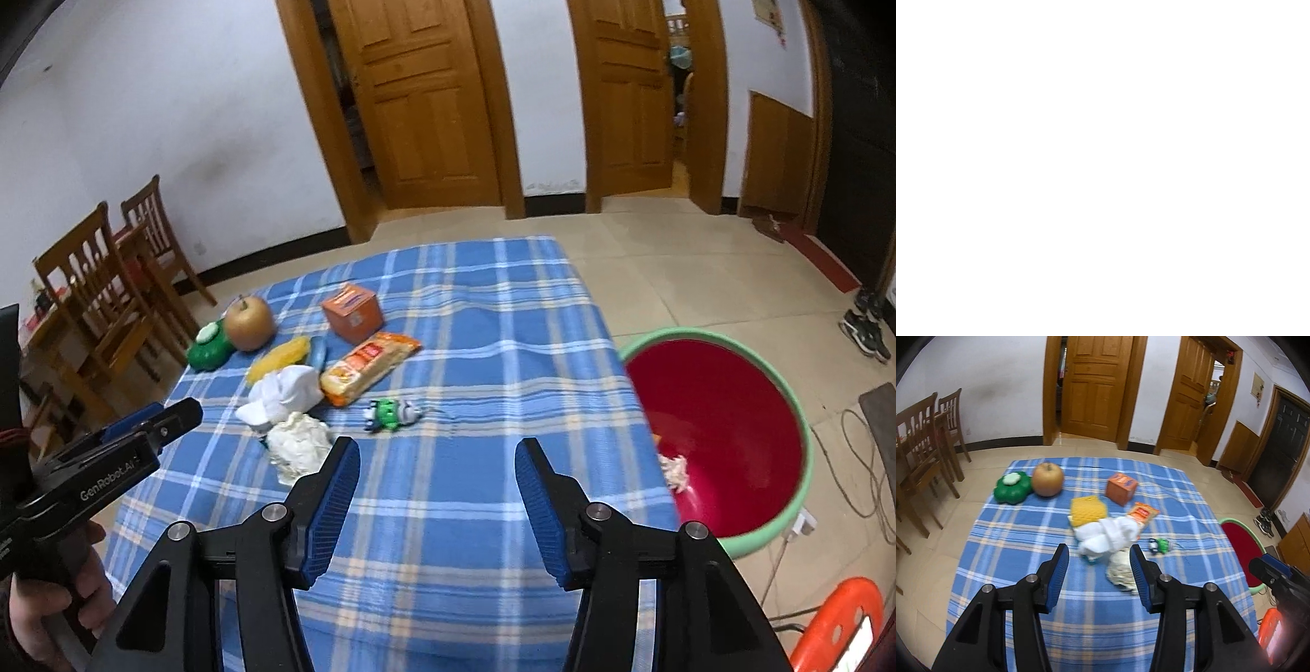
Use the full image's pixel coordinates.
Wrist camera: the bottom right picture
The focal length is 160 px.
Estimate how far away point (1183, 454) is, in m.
2.094
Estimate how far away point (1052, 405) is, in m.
1.479
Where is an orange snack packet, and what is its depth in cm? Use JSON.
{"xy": [1143, 514], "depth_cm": 28.2}
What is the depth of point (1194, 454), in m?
2.237
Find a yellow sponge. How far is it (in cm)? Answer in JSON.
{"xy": [1087, 510], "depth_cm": 24.4}
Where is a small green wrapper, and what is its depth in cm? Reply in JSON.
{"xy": [1161, 544], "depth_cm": 24.5}
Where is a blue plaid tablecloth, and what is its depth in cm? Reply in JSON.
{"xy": [1020, 543], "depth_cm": 23.1}
